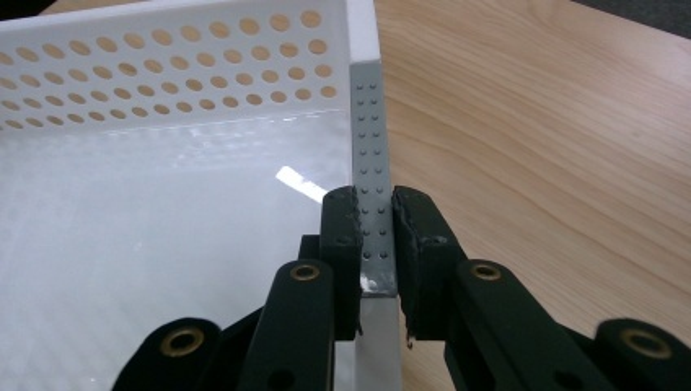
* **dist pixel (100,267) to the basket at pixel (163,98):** 10.0cm
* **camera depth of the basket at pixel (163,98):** 20.5cm
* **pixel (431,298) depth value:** 7.4cm
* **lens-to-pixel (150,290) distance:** 17.9cm
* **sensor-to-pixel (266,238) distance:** 18.2cm
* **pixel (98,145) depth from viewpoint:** 22.4cm
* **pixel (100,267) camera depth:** 18.8cm
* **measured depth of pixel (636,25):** 20.7cm
